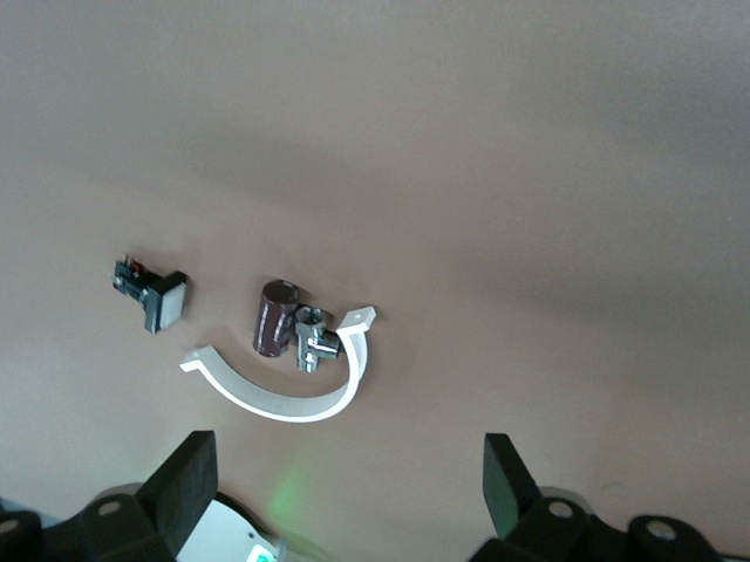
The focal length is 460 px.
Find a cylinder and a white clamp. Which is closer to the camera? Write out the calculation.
Cylinder: pixel (279, 297), depth: about 34.8 cm
White clamp: pixel (251, 397), depth: about 42.9 cm
Depths: 34.8 < 42.9
Closer to the camera: cylinder
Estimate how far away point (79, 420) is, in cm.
55.4
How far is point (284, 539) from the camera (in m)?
0.591
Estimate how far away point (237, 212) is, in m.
0.340
